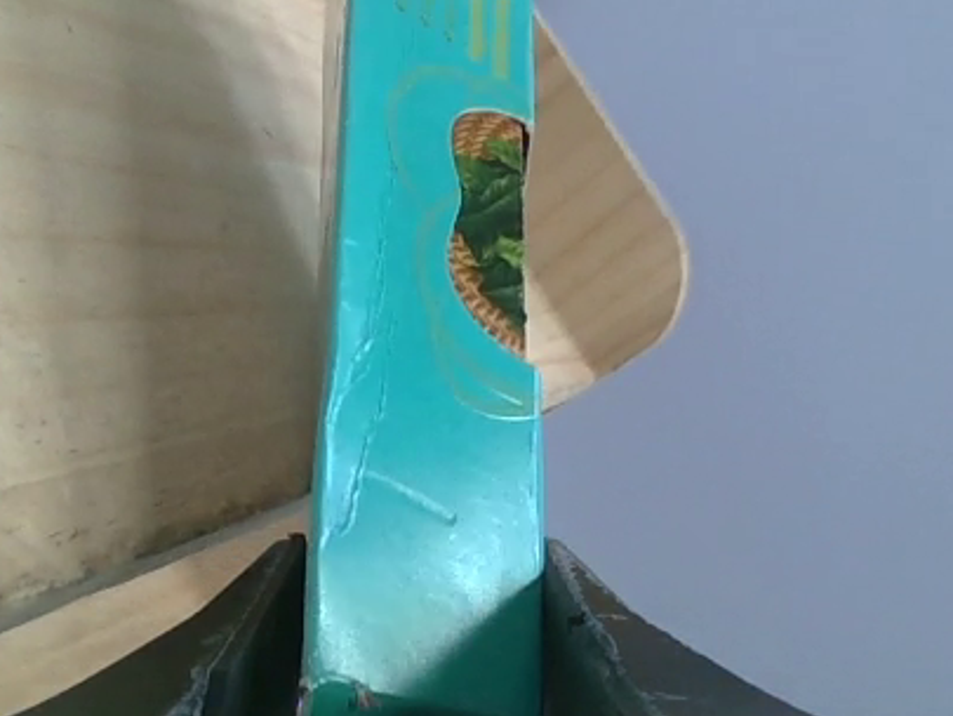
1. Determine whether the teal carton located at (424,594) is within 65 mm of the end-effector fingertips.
Yep
